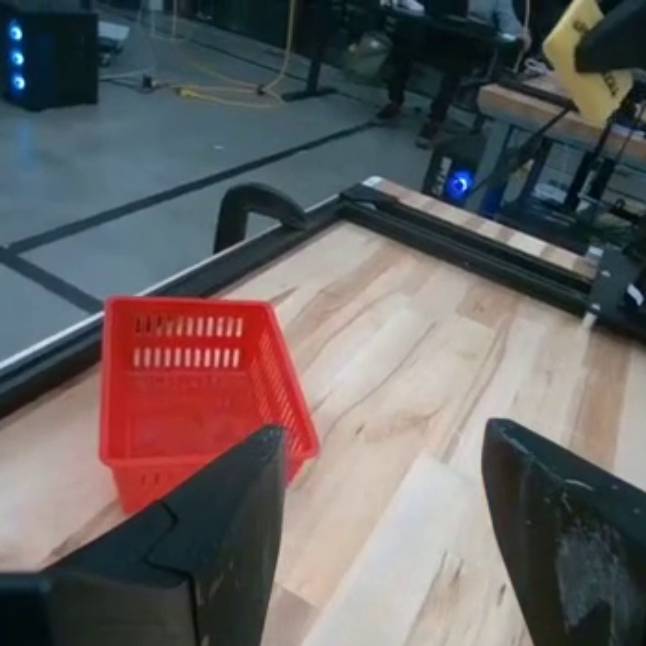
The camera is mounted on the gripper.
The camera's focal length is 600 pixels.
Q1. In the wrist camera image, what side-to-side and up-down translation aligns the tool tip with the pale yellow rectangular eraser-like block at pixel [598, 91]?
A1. right by 9.8cm, then up by 6.8cm

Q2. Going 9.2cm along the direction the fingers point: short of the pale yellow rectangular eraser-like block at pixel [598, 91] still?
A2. yes

